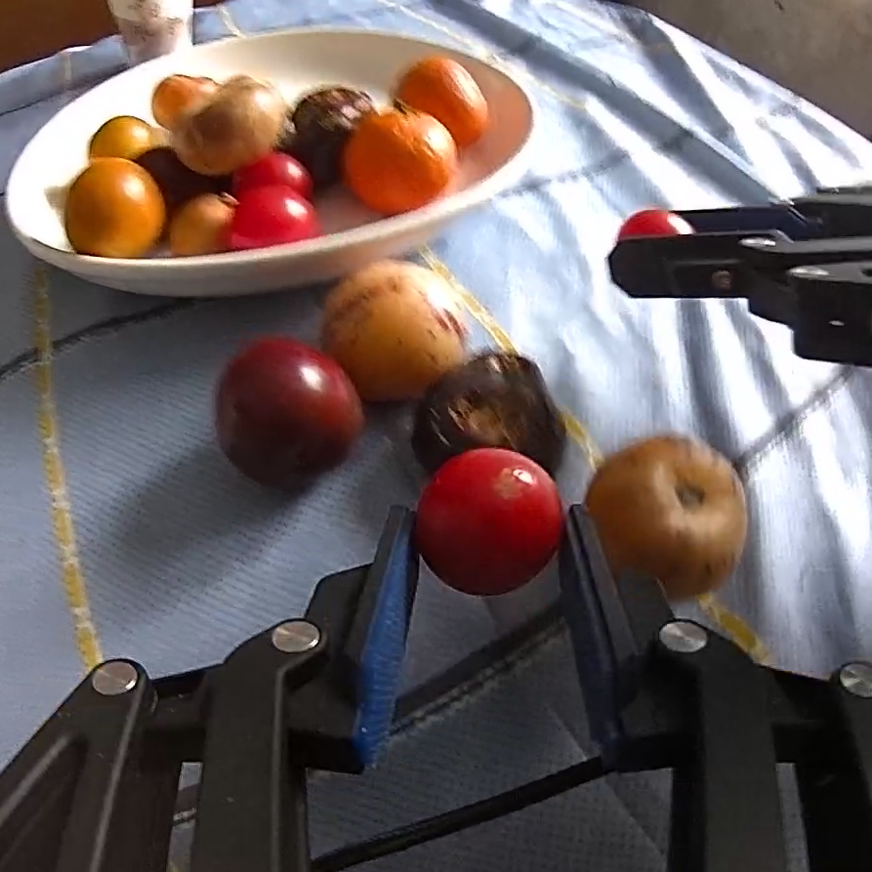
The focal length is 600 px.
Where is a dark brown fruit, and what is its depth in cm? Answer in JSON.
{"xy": [492, 400], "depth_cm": 16.4}
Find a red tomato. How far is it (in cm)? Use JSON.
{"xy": [492, 519], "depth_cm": 10.6}
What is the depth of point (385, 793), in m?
0.112
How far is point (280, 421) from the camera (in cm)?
14.2
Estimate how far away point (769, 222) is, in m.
0.169
